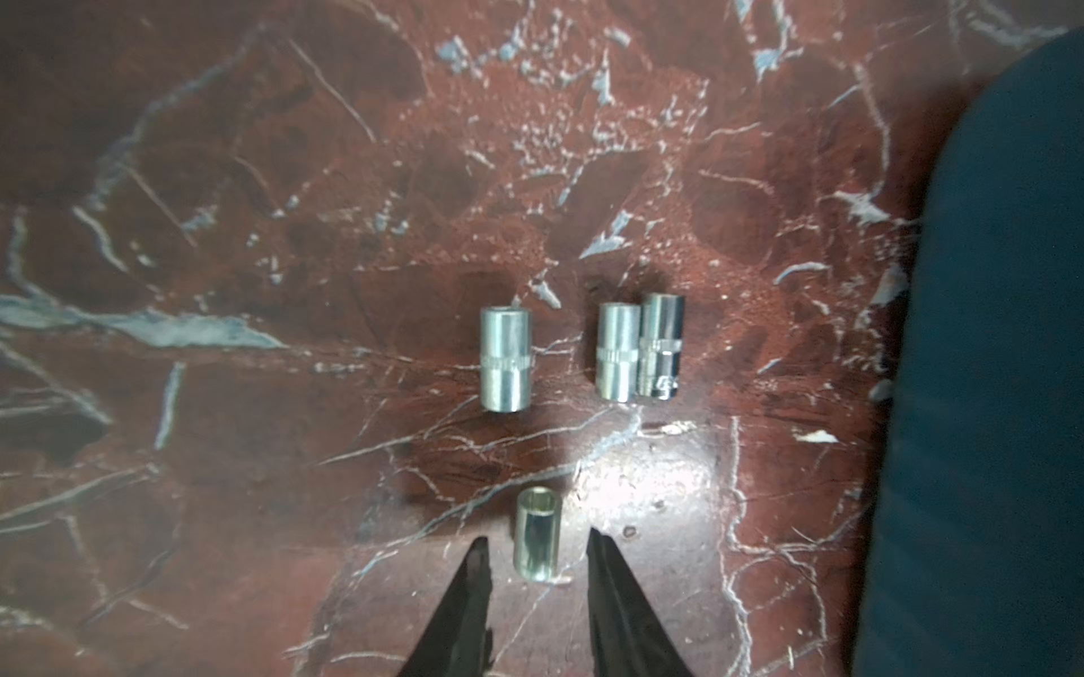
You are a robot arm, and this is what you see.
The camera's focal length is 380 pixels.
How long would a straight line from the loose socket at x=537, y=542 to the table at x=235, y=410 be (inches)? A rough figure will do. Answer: I get 3 in.
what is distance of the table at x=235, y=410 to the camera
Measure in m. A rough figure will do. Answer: Around 0.10 m.
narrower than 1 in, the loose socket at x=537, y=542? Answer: yep
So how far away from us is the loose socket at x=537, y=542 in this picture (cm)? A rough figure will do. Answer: The depth is 10 cm.
